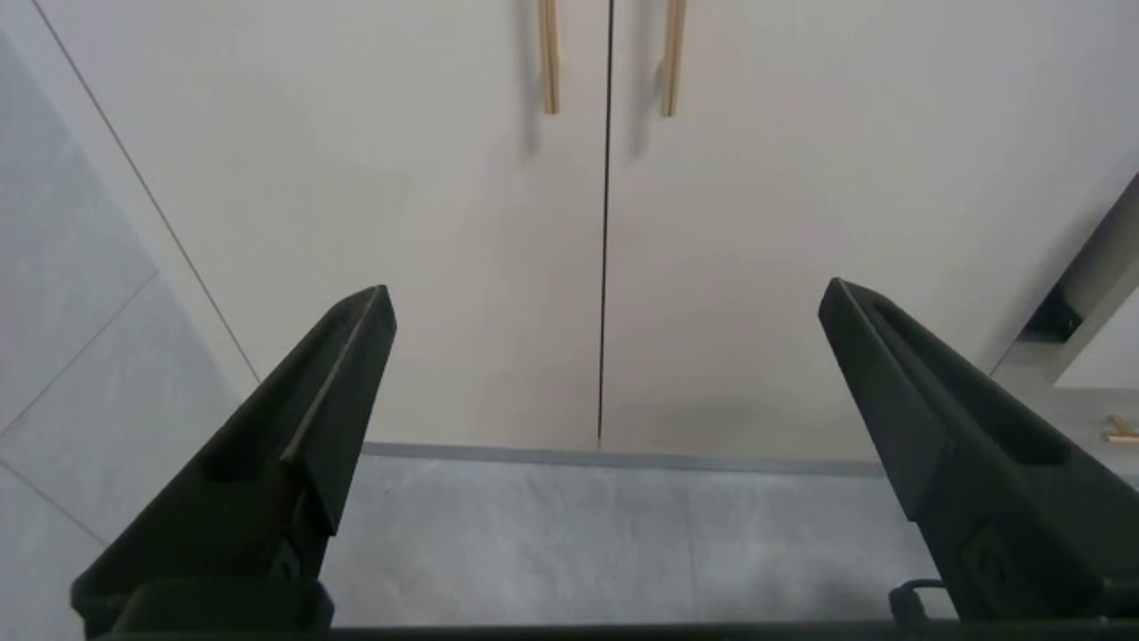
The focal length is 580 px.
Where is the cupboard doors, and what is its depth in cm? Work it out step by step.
Location: (803, 267)
Edge pixels: (609, 231), (1091, 231)
Apparent size = 1091 - 609 = 482 px
Actual size ≈ 36.7 cm
Distance = focal length × actual size / apparent size = 580 × 36.7 / 482 = 44.2 cm
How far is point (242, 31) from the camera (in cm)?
38.1
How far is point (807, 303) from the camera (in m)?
0.50
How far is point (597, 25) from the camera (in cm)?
36.3
